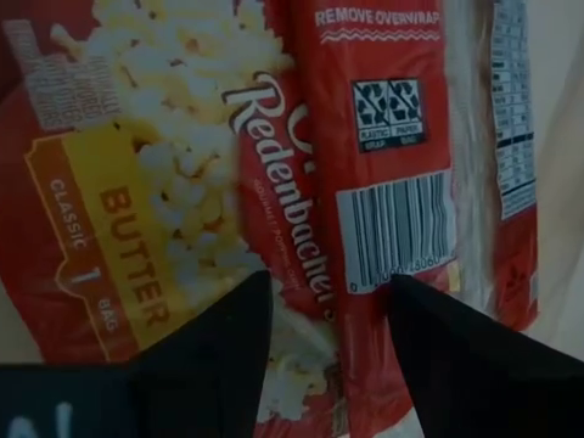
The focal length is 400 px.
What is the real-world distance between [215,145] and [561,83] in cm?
14.2

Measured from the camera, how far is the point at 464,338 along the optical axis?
67 millimetres

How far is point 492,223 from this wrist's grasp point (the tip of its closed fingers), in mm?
68

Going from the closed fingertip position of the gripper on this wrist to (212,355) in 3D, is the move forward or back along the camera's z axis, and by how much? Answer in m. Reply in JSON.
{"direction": "back", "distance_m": 0.048}

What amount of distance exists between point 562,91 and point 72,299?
0.18 m

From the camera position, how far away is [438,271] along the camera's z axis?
11.4 centimetres

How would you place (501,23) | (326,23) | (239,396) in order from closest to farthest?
(239,396)
(326,23)
(501,23)

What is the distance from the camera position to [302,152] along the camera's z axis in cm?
10.0

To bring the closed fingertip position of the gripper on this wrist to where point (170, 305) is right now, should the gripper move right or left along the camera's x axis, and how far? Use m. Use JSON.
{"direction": "left", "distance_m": 0.041}

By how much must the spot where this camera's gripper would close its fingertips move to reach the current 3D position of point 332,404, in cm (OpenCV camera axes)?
(0.0, 3.4, 0.5)

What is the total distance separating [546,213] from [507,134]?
43 mm

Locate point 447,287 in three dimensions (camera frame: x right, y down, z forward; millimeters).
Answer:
(47, 21, 118)

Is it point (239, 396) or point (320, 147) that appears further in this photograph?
point (320, 147)

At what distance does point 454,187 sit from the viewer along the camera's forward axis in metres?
0.12

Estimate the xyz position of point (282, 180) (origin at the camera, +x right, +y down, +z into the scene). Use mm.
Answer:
(-2, -10, 100)

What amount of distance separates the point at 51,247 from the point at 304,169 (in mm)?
60

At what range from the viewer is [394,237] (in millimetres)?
105

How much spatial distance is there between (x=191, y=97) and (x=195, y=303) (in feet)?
0.16

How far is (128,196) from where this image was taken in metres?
0.09

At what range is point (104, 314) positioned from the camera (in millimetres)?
90

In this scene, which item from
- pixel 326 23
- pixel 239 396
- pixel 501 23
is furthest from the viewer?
pixel 501 23

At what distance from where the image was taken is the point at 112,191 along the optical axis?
0.287 ft

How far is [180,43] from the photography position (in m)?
0.09

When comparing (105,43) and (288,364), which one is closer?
(105,43)

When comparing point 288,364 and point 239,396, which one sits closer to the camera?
point 239,396

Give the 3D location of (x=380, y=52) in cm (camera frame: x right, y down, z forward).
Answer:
(2.2, -4.1, 9.8)
